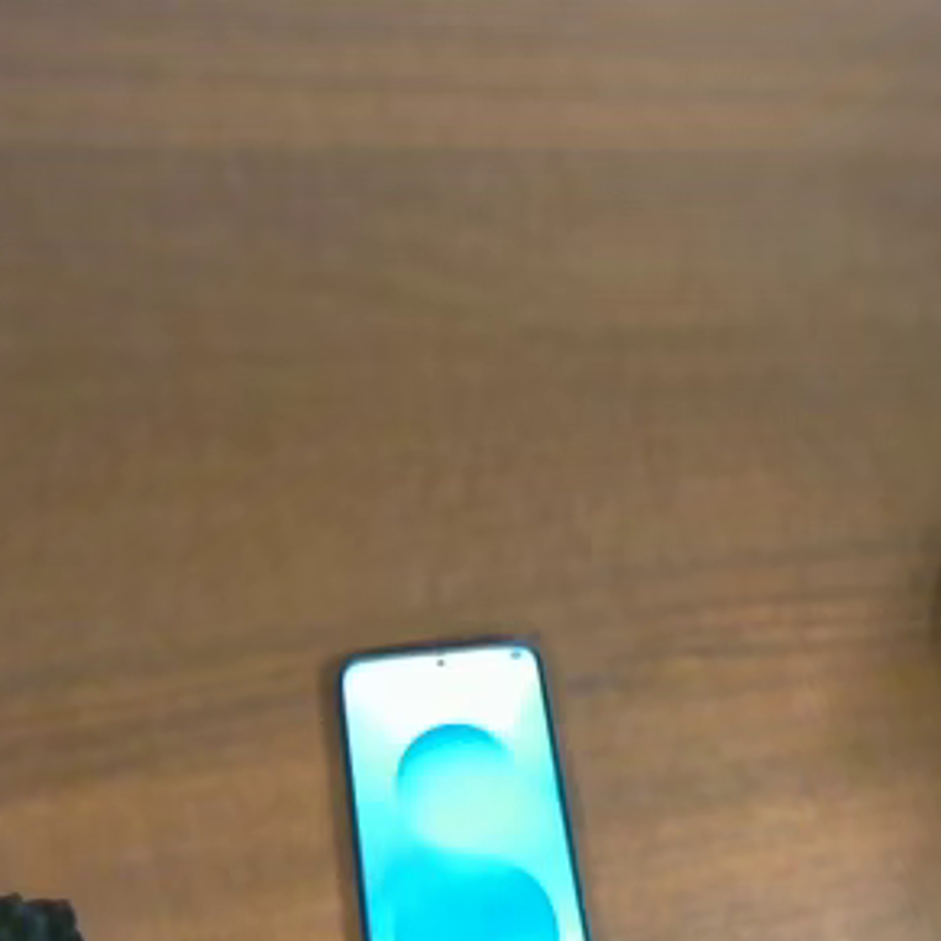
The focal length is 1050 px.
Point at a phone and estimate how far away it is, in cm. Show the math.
Position in the image: (467, 861)
Edges: (361, 898), (572, 868)
Apparent size = sqrt((572 - 361)^2 + (898 - 868)^2) = 213 px
True size: about 7.3 cm
Depth = focal length * true size / apparent size = 1050 * 7.3 / 213 = 36.0 cm
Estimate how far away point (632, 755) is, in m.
0.399
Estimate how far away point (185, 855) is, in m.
0.345
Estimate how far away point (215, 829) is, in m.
0.351
